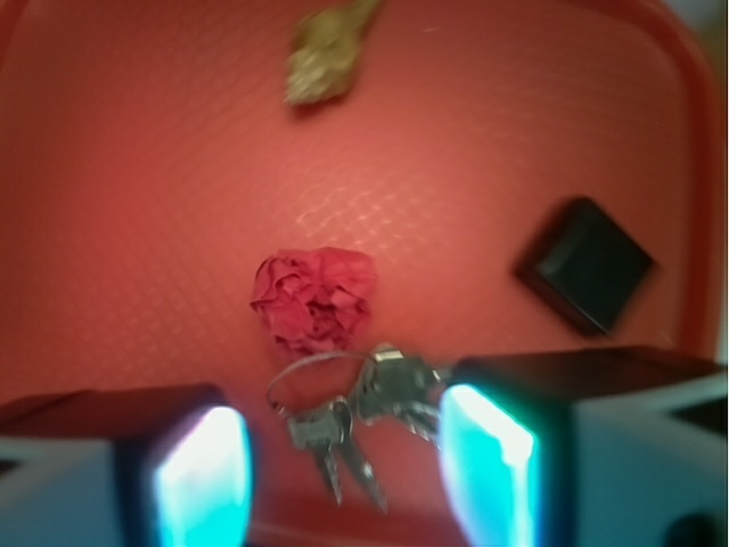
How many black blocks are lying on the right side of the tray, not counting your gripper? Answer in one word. One
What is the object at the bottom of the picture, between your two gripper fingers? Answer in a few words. A bunch of keys
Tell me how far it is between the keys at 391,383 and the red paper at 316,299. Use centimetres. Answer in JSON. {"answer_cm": 5.1}
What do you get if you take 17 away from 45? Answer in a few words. 28
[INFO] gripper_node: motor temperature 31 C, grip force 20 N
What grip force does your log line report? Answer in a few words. 20 N
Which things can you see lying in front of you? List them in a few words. Crumpled red paper, keys, black block, gold-coloured object
